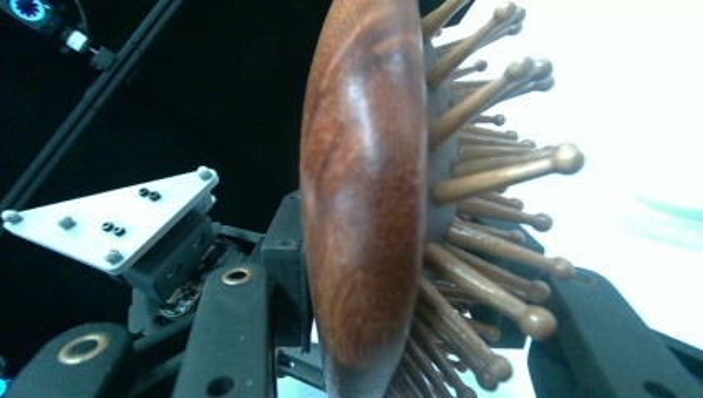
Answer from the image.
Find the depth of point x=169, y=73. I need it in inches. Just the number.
41.0
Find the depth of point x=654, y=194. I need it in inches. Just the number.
8.2
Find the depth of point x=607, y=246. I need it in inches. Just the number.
8.4
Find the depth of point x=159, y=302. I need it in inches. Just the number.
7.3
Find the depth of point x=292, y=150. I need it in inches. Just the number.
49.8
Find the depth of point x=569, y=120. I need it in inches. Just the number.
11.1
